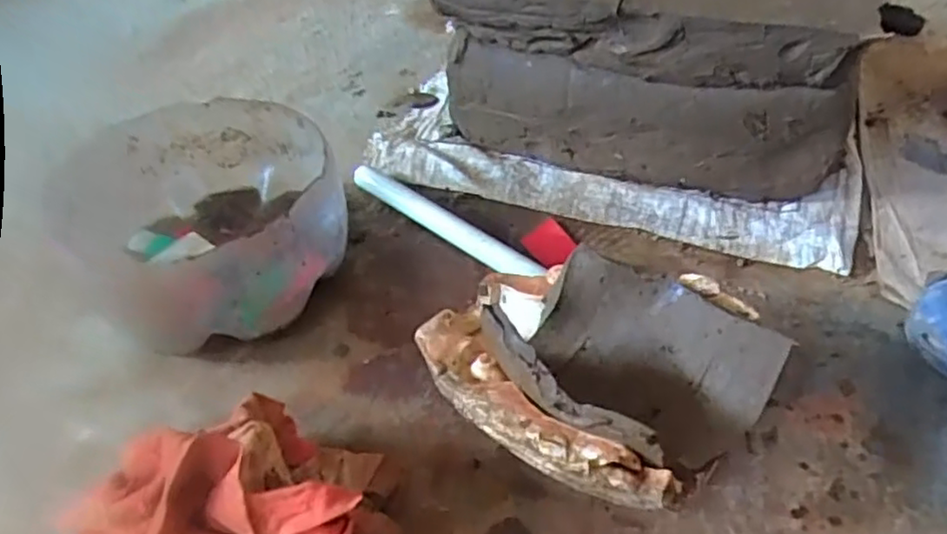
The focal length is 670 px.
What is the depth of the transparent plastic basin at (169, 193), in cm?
62.2
